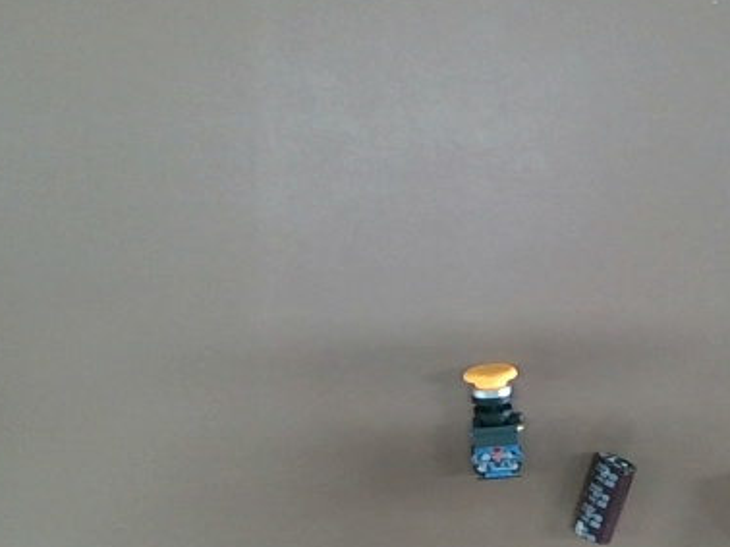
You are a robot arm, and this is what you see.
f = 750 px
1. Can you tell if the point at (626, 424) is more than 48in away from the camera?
no
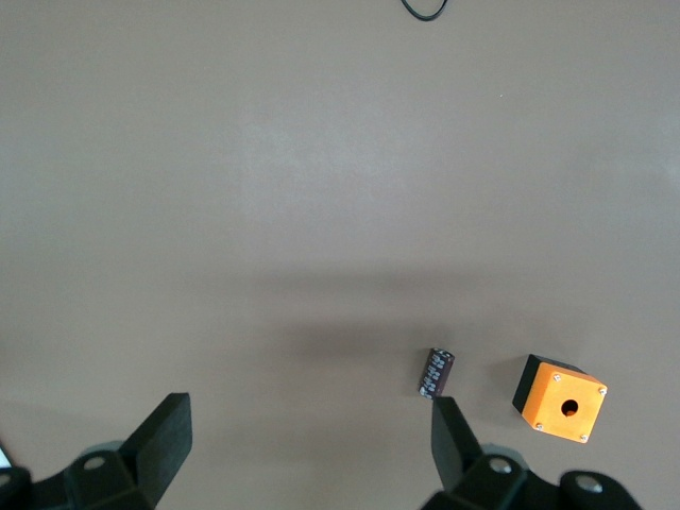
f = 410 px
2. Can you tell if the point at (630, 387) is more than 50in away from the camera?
no
